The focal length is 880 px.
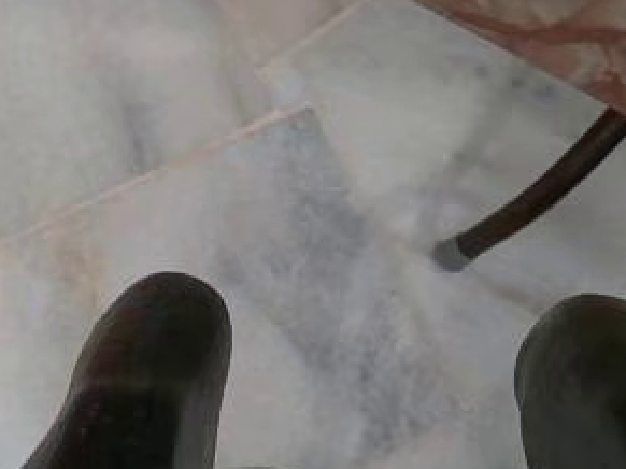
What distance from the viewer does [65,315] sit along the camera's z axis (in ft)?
2.03

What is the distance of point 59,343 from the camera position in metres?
0.61

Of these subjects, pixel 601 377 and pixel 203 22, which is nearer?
pixel 601 377

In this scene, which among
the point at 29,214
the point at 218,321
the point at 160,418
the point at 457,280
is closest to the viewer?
the point at 160,418

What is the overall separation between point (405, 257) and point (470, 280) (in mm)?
58

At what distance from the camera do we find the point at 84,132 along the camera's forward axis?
63.8cm

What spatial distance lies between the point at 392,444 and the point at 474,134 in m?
0.26

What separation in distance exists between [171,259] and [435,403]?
0.771ft

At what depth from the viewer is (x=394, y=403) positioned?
2.193 feet

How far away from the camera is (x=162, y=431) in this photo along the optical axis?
7.0 cm

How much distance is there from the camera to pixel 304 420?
2.131 ft

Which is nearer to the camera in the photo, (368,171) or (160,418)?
(160,418)

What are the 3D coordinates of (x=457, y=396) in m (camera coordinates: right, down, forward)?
(0.114, 0.130, 0.682)

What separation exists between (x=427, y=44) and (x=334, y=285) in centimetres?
21.0

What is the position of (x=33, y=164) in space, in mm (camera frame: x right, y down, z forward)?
(-201, -49, 627)

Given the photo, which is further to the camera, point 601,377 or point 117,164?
point 117,164

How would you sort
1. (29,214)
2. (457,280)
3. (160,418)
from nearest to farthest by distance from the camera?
(160,418) < (29,214) < (457,280)

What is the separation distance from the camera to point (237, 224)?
25.83 inches

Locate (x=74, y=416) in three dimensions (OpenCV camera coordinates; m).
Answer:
(-0.020, 0.015, 0.071)

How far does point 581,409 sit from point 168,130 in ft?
1.94

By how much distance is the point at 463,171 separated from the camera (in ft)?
2.32

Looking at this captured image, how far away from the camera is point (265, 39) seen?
0.68m

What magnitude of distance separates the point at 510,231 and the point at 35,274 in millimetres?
342
